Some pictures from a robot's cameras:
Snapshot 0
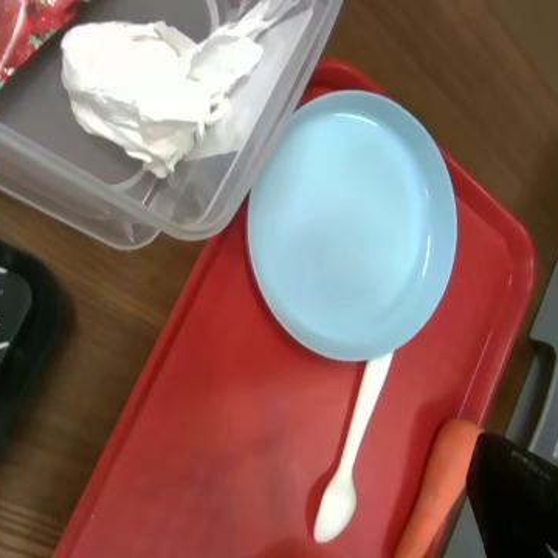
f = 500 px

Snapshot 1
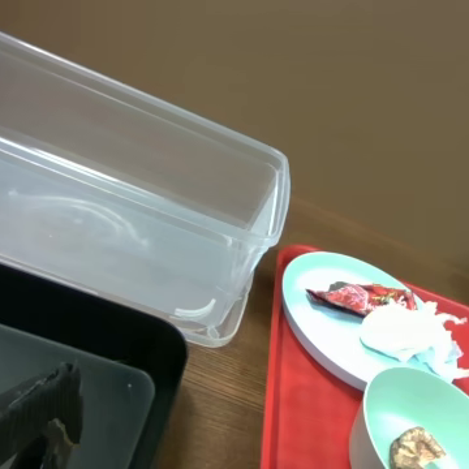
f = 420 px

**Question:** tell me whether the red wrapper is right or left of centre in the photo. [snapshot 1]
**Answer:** right

